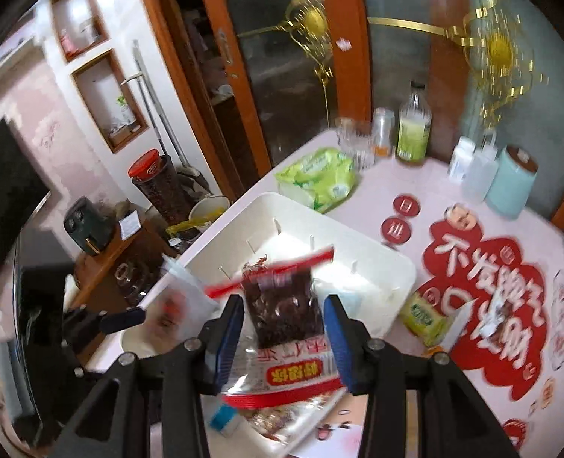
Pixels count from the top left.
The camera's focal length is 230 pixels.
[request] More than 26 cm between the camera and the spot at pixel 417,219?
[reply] yes
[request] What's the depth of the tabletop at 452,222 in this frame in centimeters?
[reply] It's about 34.6 cm away.
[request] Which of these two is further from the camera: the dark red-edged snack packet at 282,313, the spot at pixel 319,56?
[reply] The spot at pixel 319,56 is farther.
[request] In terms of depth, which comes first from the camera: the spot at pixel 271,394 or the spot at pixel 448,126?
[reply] Going with the spot at pixel 271,394.
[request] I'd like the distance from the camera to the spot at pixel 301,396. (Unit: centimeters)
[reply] Depth: 9.5 cm.
